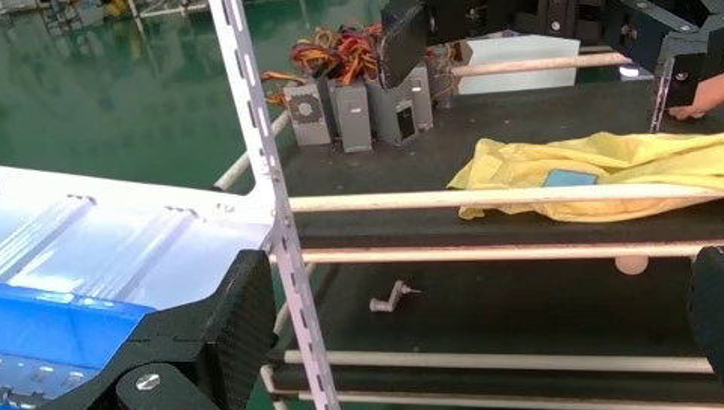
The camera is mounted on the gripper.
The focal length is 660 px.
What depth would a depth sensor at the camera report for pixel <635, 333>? 1.37 metres.
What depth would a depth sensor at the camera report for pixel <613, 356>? 1.27 metres.
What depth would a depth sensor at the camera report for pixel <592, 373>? 1.31 metres.
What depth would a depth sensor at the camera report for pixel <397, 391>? 1.40 metres.
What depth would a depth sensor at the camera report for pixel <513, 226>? 1.14 metres.
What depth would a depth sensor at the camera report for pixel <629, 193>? 1.03 metres.
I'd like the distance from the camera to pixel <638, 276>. 1.54 metres.
